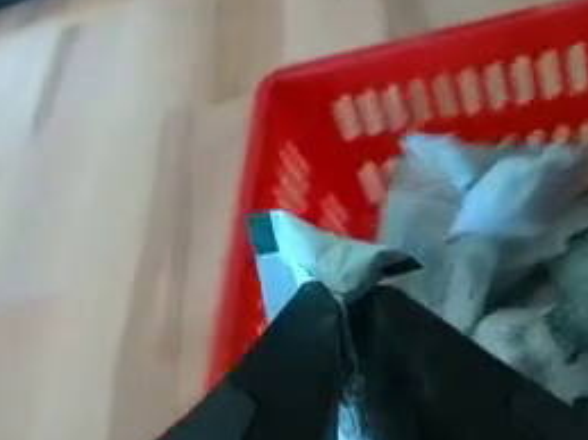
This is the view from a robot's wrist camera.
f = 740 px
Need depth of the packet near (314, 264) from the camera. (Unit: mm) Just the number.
115
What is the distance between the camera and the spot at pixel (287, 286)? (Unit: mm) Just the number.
116
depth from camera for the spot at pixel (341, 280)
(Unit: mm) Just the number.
110
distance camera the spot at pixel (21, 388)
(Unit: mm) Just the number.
250
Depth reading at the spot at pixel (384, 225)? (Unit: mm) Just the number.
170
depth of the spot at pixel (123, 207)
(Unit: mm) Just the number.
287
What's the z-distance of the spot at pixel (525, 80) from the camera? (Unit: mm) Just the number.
195
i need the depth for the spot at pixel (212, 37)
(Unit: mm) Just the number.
336
